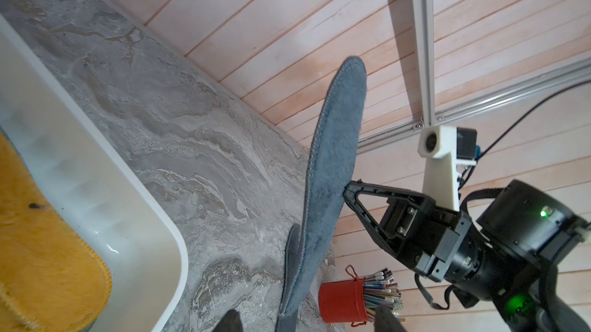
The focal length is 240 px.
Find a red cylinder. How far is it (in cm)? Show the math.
Location: (340, 296)
Opposite edges: (319, 304), (363, 299)
Span in the image = sqrt((363 - 319)^2 + (304 - 299)^2) = 44 px
Physical span ≈ 10.9 cm
Distance from the camera = focal length * physical span / span in the image = 240 * 10.9 / 44 = 59.5 cm
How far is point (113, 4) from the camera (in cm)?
32.0
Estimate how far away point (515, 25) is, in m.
0.49
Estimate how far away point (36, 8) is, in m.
0.23
